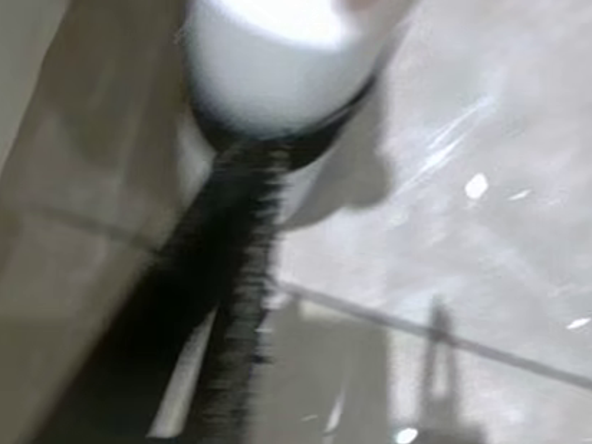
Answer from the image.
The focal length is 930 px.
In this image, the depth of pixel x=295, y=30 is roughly 200 mm.
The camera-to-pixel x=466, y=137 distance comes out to 438 mm.
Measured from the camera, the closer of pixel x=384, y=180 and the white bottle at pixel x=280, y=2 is the white bottle at pixel x=280, y=2.
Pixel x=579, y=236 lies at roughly 437 mm from the camera.
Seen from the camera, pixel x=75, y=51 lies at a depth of 426 mm.
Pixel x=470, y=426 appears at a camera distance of 416 mm.
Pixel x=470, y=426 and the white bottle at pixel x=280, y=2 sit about 273 mm from each other.
